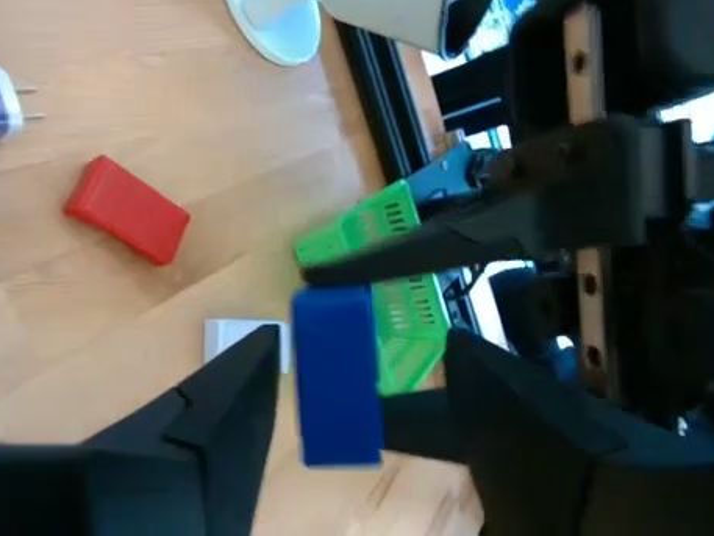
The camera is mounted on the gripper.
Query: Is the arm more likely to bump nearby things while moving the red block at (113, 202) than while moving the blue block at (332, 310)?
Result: yes
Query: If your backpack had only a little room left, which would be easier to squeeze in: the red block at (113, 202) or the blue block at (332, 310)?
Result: the blue block
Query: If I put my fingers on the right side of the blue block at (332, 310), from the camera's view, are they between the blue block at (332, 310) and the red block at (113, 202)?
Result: no
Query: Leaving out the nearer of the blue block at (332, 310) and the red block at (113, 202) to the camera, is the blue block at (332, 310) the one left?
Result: no
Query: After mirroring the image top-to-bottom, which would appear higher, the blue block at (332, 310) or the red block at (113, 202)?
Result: the blue block
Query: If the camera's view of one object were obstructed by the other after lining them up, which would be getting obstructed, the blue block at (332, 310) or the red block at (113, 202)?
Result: the red block
